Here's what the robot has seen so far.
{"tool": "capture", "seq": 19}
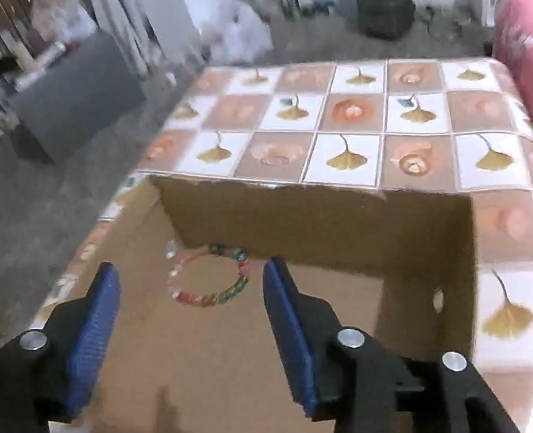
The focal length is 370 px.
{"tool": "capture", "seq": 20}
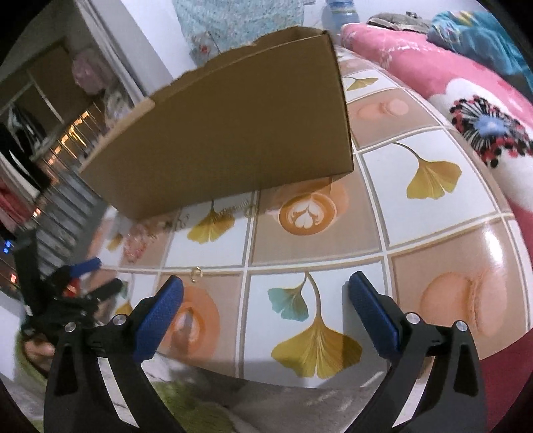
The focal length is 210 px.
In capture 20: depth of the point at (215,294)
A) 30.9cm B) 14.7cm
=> B
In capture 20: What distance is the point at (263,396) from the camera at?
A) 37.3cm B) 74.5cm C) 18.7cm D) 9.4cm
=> D
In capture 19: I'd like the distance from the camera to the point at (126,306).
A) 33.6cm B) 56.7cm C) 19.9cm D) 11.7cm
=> A
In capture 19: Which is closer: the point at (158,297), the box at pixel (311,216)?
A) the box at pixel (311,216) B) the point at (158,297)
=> A
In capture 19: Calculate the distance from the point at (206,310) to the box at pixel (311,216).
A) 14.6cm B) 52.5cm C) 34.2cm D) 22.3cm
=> A
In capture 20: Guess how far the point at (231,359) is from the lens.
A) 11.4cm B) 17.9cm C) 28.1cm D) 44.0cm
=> A
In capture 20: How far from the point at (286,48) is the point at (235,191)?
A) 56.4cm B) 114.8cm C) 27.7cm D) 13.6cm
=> D
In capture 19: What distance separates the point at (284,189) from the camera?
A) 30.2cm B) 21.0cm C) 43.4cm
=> A
